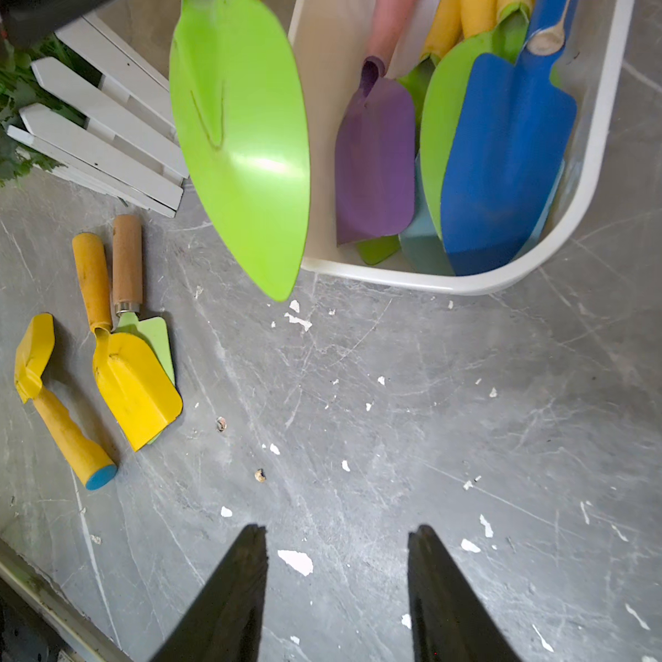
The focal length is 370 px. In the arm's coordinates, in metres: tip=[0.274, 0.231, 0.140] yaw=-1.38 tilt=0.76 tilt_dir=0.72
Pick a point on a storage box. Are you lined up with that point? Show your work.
Storage box: at (448, 281)
Where the gripper would land if lowered vertically: (432, 467)
Offset right in the picture ≈ 0.022 m
Offset up in the picture ≈ 0.082 m
Picture right, in the arm's axes = (cos(yaw), sin(yaw)) = (cos(-1.38), sin(-1.38)) = (0.190, -0.982)
Picture up, in the arm's axes = (-sin(yaw), cos(yaw)) = (0.982, 0.190)
Move = offset right × picture right + offset up × picture up = 0.022 × (0.190, -0.982) + 0.082 × (0.982, 0.190) = (0.085, -0.006) m
Target = tip + move = (0.274, 0.231) + (0.085, -0.006) = (0.359, 0.225) m
Length of the move = √(0.085² + (-0.006)²) = 0.085 m
Lined up (within 0.02 m)? 0.085 ≥ 0.02, so no
